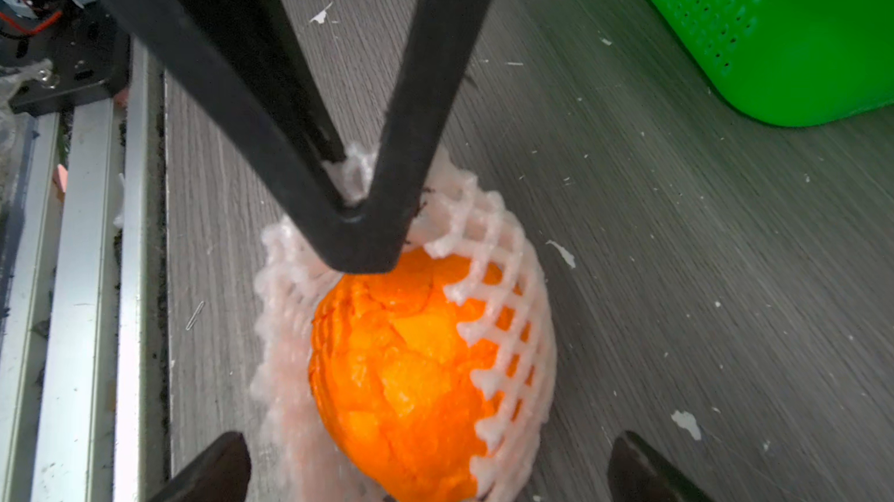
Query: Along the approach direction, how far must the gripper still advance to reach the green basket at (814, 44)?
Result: 108 mm
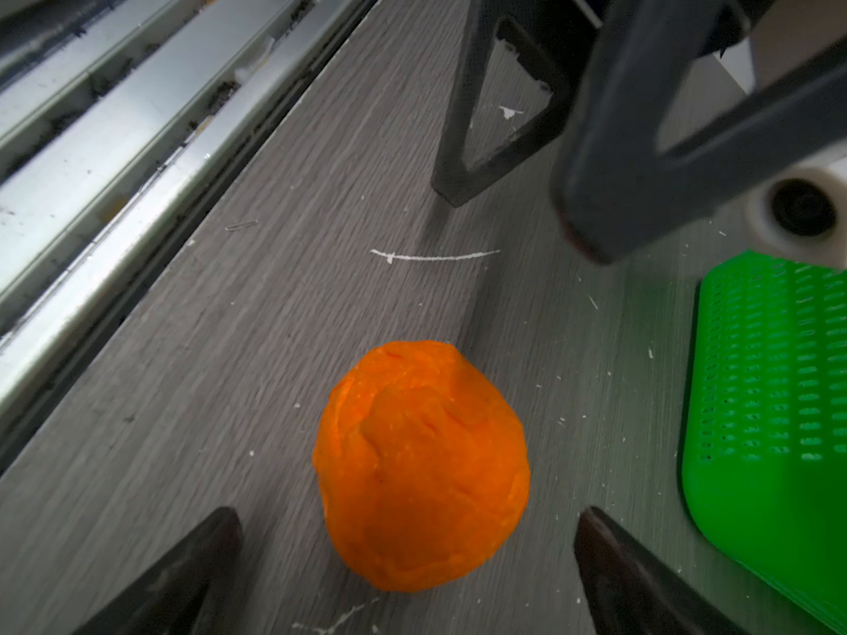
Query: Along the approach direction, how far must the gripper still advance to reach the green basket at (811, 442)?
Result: 64 mm
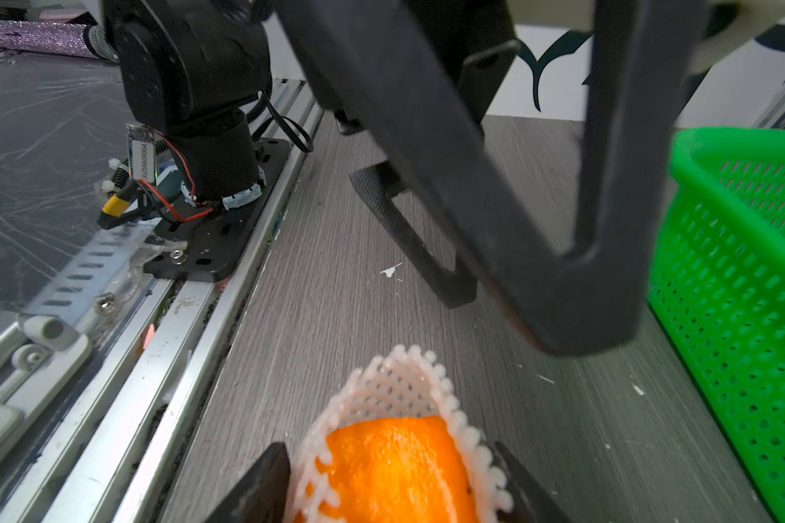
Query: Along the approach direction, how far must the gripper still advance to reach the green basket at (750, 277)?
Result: 77 mm
